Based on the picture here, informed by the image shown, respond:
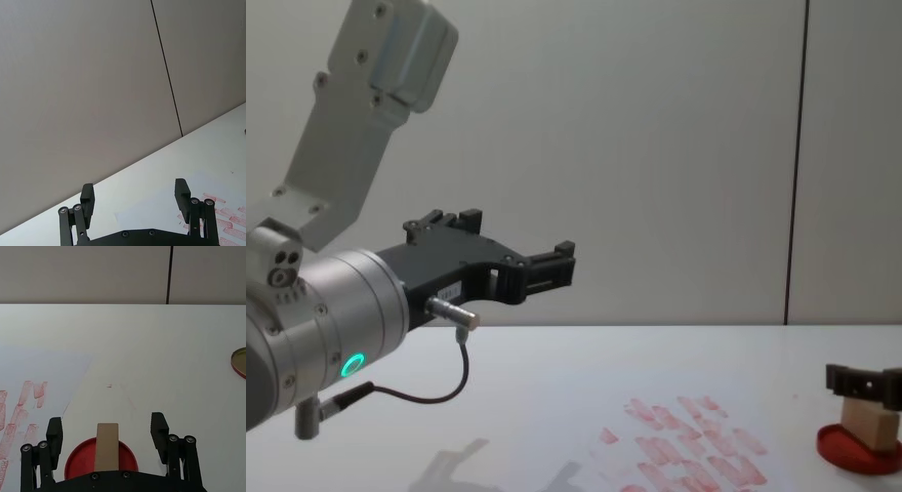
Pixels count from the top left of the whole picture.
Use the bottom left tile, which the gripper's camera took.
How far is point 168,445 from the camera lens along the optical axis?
0.492ft

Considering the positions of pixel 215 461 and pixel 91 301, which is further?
pixel 91 301

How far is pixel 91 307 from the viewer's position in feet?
1.438

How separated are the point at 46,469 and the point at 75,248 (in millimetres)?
377

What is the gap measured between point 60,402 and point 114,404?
6.6 cm

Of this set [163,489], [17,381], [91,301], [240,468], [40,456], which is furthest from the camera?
[91,301]

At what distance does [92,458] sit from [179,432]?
0.094 metres

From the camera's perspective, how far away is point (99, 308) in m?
0.434

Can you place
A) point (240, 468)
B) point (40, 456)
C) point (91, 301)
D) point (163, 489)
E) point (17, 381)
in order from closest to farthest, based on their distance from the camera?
point (163, 489) → point (40, 456) → point (240, 468) → point (17, 381) → point (91, 301)

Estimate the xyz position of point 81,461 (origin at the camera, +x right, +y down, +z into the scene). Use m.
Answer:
(-0.039, 0.088, 0.221)

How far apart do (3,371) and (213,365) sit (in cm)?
28.9

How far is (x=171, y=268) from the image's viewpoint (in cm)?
40.3

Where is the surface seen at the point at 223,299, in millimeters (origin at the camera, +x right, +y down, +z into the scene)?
(179, -124, 432)

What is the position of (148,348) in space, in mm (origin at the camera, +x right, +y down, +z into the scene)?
(37, -31, 349)

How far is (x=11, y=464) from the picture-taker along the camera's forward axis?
8.78 inches

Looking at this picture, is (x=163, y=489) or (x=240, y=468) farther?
(x=240, y=468)

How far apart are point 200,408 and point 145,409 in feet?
0.203

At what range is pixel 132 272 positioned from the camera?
16.25 inches

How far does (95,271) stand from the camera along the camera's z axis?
1.366 ft

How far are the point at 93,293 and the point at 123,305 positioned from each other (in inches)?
2.54

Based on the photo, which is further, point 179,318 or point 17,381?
point 179,318

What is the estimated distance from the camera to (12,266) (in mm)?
423

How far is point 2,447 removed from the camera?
0.236 m
